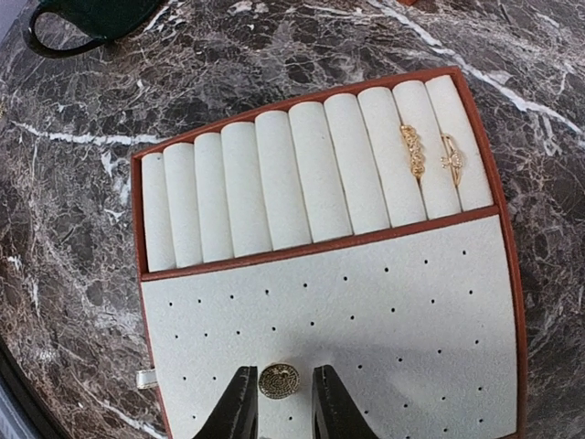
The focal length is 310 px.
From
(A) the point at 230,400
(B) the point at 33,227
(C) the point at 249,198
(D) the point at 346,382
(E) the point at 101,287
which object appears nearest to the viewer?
(A) the point at 230,400

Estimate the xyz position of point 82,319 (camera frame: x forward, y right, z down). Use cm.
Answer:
(16.6, -12.9, 6.4)

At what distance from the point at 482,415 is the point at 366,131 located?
0.391 feet

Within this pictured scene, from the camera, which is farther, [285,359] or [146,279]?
[146,279]

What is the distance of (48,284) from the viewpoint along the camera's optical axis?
0.180 m

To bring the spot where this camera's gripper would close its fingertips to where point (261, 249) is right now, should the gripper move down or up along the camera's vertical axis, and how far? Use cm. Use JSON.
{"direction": "up", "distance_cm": 4.1}

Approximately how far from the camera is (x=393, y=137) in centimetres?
11.1

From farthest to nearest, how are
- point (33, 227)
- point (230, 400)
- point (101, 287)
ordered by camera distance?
point (33, 227), point (101, 287), point (230, 400)

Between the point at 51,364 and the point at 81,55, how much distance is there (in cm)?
25.5

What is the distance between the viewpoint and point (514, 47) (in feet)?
0.388

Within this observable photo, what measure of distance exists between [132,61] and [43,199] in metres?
0.125

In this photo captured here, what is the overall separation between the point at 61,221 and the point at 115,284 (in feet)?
0.238

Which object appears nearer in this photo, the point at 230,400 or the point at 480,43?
the point at 230,400

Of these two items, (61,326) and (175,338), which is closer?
(175,338)

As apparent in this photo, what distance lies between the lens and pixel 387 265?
103 mm

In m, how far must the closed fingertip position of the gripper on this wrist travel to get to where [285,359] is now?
0.015

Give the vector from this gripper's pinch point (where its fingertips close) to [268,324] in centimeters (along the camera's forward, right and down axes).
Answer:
(1.8, -0.6, -1.3)

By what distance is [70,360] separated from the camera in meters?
0.167

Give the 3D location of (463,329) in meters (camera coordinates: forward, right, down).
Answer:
(0.093, 0.063, 0.038)

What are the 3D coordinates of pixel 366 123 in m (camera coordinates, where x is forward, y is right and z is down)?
(0.116, 0.032, -0.038)

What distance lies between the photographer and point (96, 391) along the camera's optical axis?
0.157m

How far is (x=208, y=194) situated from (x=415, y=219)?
82mm

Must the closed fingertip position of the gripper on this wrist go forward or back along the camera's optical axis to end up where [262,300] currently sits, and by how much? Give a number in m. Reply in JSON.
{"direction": "forward", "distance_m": 0.020}

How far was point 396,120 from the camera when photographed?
0.111 metres

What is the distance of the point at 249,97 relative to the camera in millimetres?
153

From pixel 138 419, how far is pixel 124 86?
0.703ft

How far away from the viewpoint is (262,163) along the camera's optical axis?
12.3 cm
